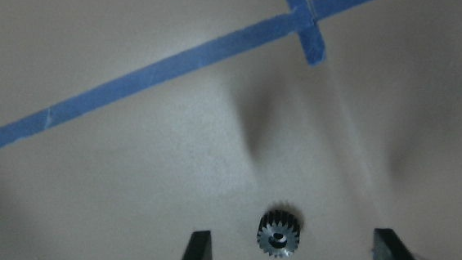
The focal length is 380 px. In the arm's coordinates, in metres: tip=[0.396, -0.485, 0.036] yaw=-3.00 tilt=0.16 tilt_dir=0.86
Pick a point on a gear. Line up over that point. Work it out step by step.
Gear: pixel (279, 229)
Spot straight below the gripper: (295, 206)
Error right in the image ≈ -0.007 m
Error up in the image ≈ -0.008 m
Image right, in the arm's axes = (cos(yaw), sin(yaw)) = (cos(-3.00), sin(-3.00)) = (-0.990, -0.141)
Image up, in the arm's axes = (-sin(yaw), cos(yaw)) = (0.141, -0.990)
Move = error right × image right + error up × image up = -0.007 × (-0.990, -0.141) + (-0.008) × (0.141, -0.990) = (0.006, 0.009) m
Target = tip + move = (0.396, -0.485) + (0.006, 0.009) = (0.402, -0.476) m
Distance to move = √(0.006² + 0.009²) = 0.011 m
Lined up before the move (within 0.02 m)? 0.011 < 0.02, so yes
